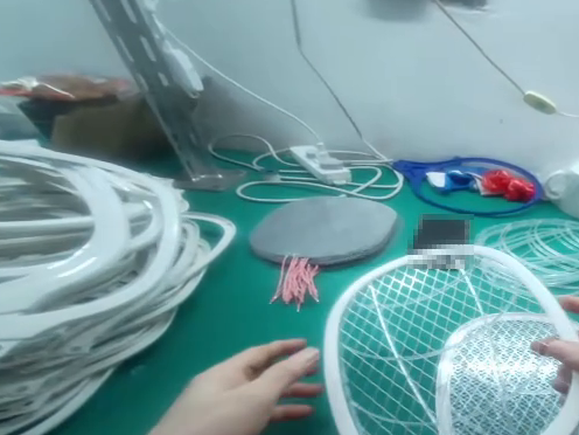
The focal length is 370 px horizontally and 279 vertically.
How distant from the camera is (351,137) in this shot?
80.4 centimetres

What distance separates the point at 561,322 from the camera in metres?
0.18

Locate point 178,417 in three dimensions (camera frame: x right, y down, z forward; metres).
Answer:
(-0.056, 0.136, 0.220)

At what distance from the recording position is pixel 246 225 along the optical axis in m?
0.60

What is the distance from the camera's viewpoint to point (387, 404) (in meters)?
0.22

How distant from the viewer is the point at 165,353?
39.8 centimetres

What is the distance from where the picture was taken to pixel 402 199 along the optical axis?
64.6 centimetres

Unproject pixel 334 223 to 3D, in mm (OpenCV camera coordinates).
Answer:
(56, 8, 562)

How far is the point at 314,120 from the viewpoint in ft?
2.72

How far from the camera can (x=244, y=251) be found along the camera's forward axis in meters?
0.54

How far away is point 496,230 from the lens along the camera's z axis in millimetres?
488
